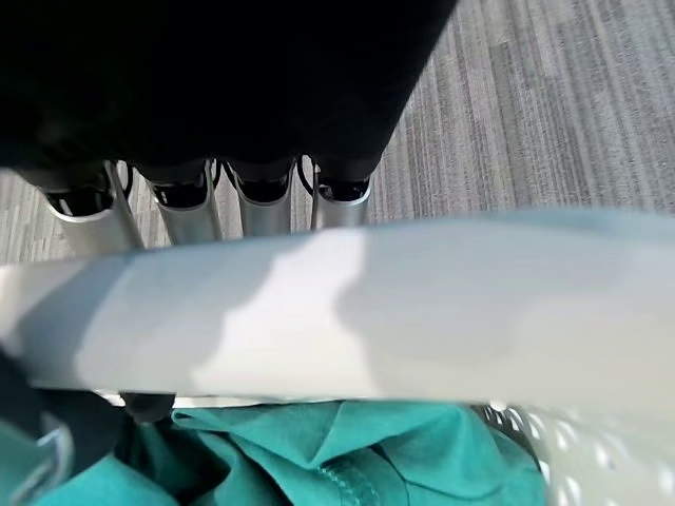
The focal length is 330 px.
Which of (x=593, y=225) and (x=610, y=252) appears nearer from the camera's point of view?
(x=610, y=252)

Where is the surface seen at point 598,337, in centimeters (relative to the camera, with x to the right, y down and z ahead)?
(5.7, 1.4, 6.8)

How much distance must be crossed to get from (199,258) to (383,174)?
27.25 inches

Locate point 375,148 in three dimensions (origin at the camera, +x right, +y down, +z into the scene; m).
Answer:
(0.016, -0.036, 0.100)

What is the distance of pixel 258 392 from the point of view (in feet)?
0.326

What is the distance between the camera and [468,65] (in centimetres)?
64.0

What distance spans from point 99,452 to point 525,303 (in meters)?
0.137

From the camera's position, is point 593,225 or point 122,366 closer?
point 593,225

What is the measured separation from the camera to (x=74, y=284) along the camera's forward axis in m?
0.115

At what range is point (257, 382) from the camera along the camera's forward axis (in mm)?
95

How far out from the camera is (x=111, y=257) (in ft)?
0.351

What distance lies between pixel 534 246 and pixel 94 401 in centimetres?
13.3

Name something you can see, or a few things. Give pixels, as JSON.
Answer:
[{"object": "teal garment", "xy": [348, 453]}]

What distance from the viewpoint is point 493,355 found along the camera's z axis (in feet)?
0.238

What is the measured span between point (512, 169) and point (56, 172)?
0.676 metres

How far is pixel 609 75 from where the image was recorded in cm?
52.8

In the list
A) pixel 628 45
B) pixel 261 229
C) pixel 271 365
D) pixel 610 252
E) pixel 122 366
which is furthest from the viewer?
pixel 628 45

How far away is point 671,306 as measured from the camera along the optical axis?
0.205 ft
